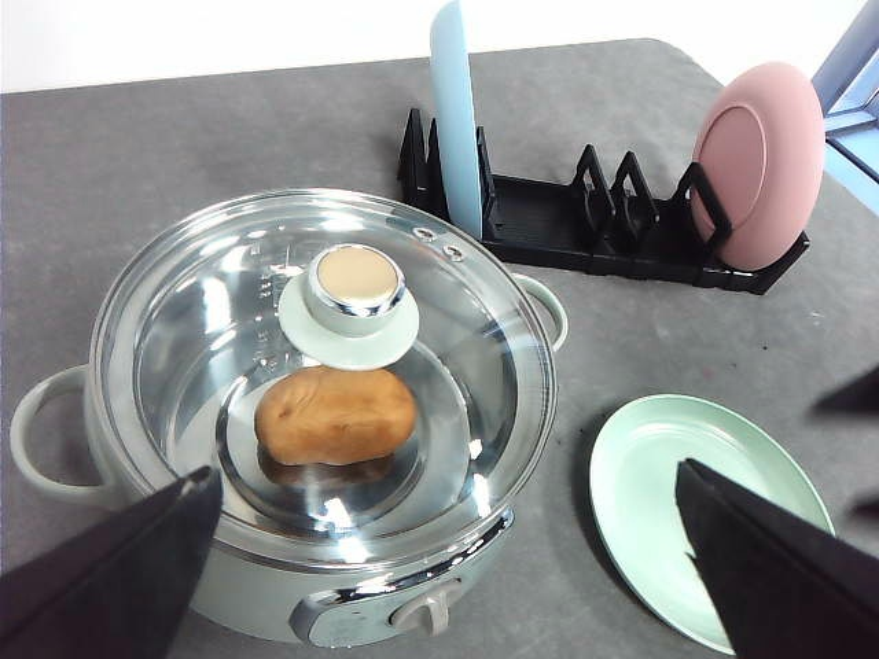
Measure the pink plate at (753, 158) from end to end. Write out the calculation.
True span ≈ 17.6 cm
Edge pixels: (743, 73), (785, 250)
Span in the image = √((785 − 743)² + (250 − 73)²) = 182 px
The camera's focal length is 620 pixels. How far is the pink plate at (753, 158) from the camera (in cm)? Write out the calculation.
Distance from the camera = focal length × true span ÷ span in the image = 620 × 17.6 ÷ 182 = 60.0 cm
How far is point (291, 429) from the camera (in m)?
0.356
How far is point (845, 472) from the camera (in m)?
0.561
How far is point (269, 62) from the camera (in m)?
0.726
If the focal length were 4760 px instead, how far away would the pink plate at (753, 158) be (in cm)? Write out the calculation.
Distance from the camera = focal length × true span ÷ span in the image = 4760 × 17.6 ÷ 182 = 460.3 cm
